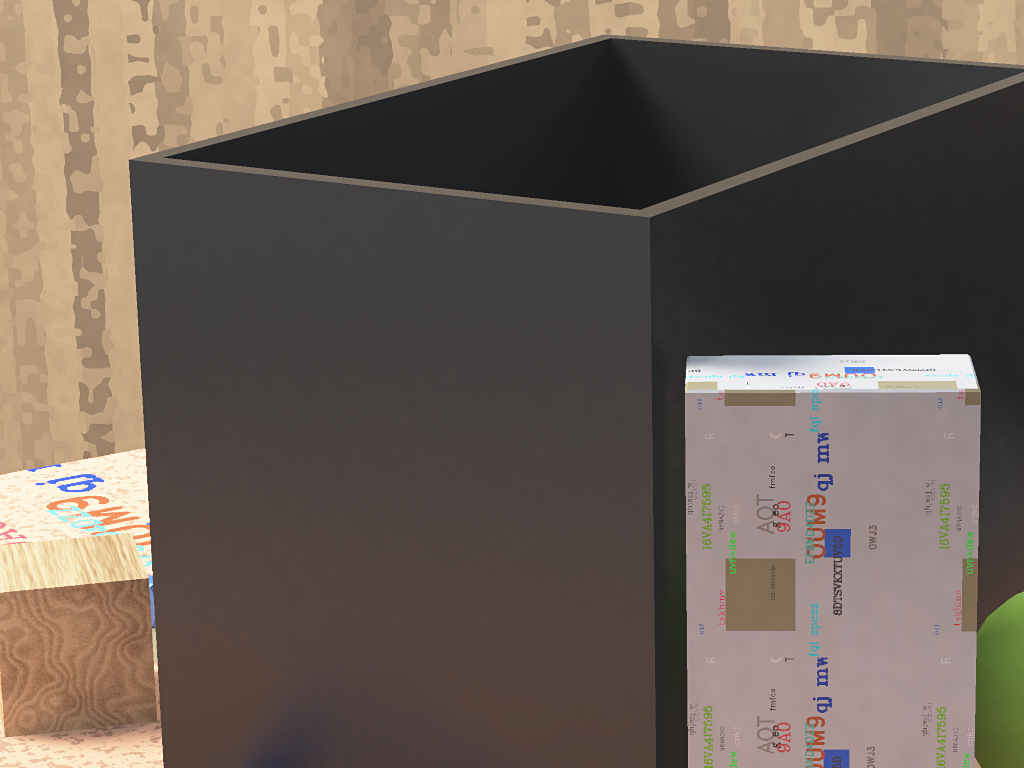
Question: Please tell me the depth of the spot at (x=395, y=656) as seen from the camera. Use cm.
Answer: From the viewpoint of this photo, the spot at (x=395, y=656) is 98.4 centimetres away.

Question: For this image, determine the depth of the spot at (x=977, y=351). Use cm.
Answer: In this image, the depth of the spot at (x=977, y=351) is roughly 110.1 centimetres.

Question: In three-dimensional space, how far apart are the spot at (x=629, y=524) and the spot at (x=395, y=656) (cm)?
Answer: Measured in 3D, the distance from the spot at (x=629, y=524) to the spot at (x=395, y=656) is 10.8 centimetres.

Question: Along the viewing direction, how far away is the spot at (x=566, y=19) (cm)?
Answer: The photo places the spot at (x=566, y=19) at a depth of 352.3 centimetres.

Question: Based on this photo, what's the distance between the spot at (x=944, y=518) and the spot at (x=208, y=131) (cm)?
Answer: The distance from the spot at (x=944, y=518) to the spot at (x=208, y=131) is 283.1 centimetres.

